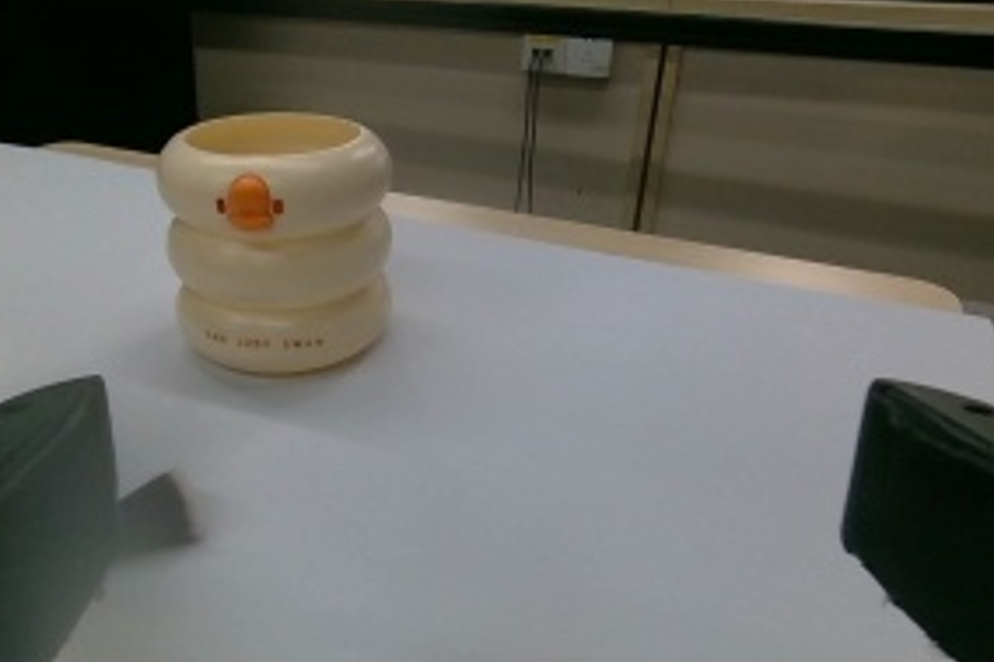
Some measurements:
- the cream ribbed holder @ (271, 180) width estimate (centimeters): 9.6
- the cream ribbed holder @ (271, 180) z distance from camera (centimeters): 29.8
